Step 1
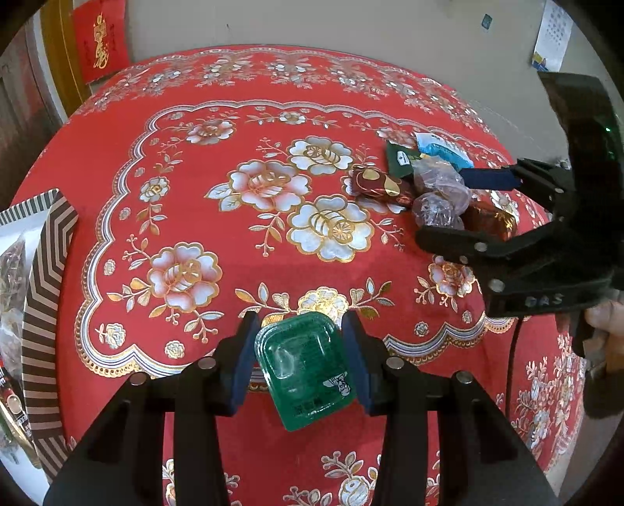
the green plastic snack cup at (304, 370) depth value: 10.5 centimeters
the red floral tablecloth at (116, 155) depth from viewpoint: 17.5 centimeters
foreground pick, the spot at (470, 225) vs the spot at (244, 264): the spot at (244, 264)
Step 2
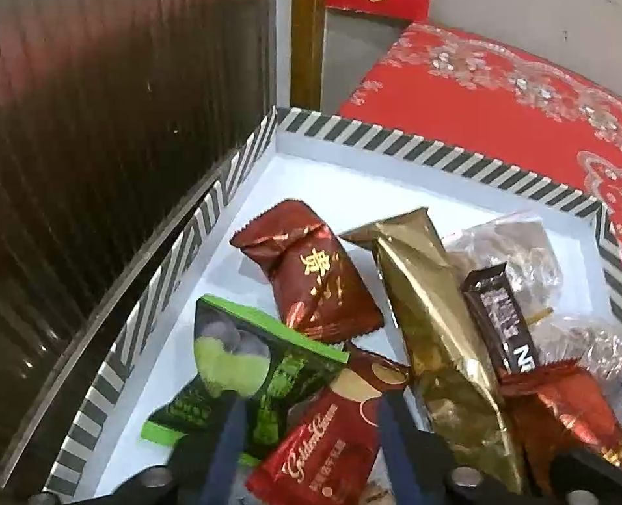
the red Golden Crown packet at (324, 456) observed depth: 12.1 centimeters
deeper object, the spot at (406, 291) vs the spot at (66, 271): the spot at (66, 271)
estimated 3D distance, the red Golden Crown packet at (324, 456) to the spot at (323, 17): 71.2 centimeters
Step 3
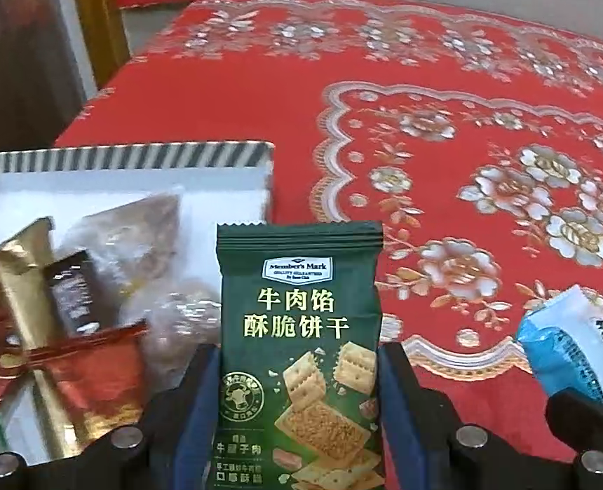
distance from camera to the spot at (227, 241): 13.4 centimeters
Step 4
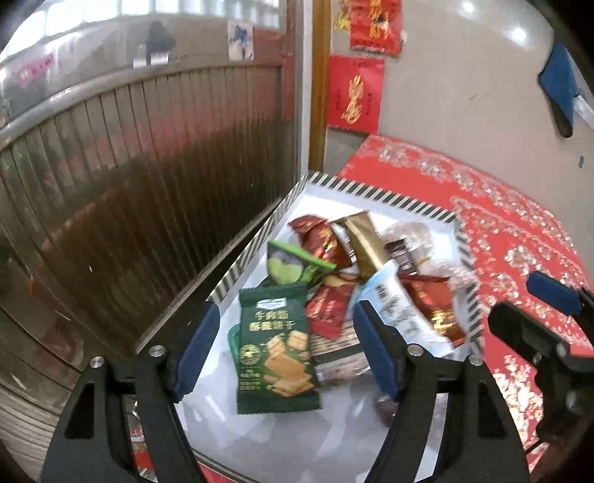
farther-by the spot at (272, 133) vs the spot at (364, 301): 43.6 centimeters
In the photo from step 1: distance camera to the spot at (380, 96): 29.3 centimeters
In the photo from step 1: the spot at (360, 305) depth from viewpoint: 14.4 centimeters
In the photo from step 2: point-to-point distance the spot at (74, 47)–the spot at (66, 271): 21.5 centimeters
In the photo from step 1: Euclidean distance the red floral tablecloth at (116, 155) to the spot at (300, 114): 19.9 centimeters
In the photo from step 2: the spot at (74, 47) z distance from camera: 26.9 centimeters
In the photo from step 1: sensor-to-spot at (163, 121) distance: 20.4 centimeters
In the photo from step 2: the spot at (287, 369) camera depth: 13.5 centimeters
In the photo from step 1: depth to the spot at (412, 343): 13.6 centimeters
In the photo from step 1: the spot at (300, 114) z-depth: 23.0 centimeters
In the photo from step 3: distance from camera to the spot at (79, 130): 33.4 centimeters
